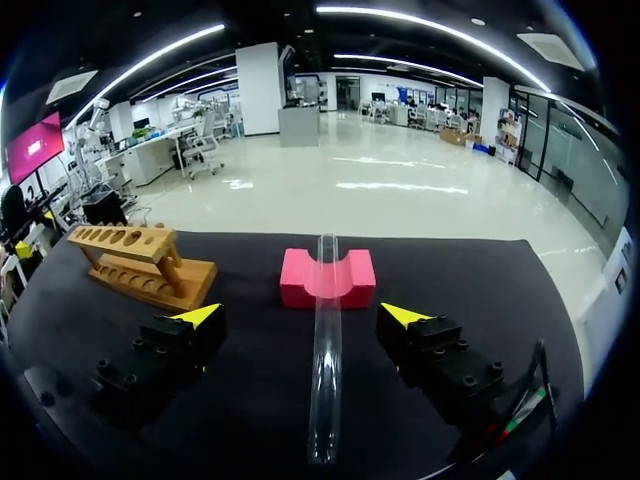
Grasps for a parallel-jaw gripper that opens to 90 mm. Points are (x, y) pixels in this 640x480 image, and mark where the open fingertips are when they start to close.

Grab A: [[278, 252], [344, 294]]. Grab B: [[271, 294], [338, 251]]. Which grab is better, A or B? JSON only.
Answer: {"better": "B", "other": "finger_hits_object"}

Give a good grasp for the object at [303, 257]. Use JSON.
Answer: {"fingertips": [[311, 254], [378, 302]]}

